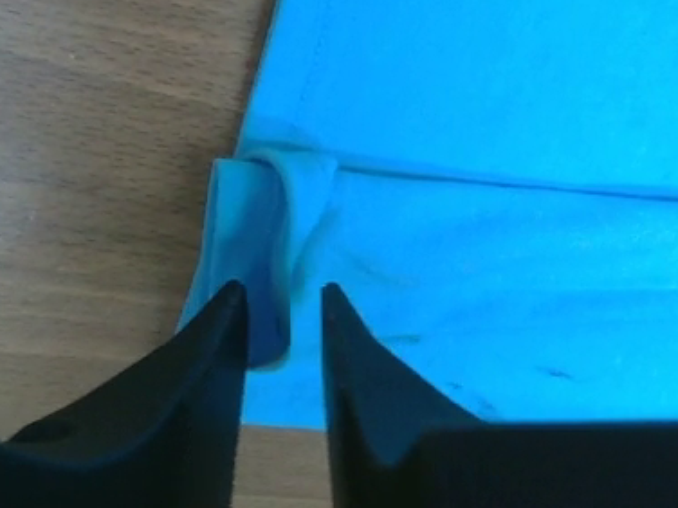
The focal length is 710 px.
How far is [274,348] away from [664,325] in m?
0.12

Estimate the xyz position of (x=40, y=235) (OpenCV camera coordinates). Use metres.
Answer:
(-0.067, -0.004, 0.155)

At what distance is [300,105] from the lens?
6.19 inches

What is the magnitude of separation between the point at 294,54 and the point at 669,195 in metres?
0.11

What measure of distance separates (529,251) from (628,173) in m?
0.03

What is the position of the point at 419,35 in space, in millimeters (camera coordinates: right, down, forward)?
(18, -50, 158)

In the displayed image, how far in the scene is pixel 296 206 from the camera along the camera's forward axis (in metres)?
0.16

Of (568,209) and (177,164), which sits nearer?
(177,164)

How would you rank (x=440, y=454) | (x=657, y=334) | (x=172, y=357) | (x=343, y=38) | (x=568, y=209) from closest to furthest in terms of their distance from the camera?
(x=440, y=454)
(x=172, y=357)
(x=343, y=38)
(x=568, y=209)
(x=657, y=334)

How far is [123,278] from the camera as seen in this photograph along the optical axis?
0.16 m

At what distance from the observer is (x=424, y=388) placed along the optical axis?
0.301 feet

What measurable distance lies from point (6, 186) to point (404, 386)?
0.341 ft

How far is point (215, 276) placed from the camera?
161 mm

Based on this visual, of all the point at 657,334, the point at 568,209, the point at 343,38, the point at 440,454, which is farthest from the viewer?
the point at 657,334

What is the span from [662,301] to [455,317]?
0.210 feet

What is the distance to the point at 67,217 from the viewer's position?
155 mm

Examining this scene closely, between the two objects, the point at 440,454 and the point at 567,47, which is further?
the point at 567,47

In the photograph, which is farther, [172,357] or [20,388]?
[20,388]

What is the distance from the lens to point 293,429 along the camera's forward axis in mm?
193

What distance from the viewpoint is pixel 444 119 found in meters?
0.17

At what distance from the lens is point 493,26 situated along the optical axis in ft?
0.53

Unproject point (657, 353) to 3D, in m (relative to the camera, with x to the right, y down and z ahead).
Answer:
(0.093, 0.029, 0.213)

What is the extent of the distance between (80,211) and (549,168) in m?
0.11
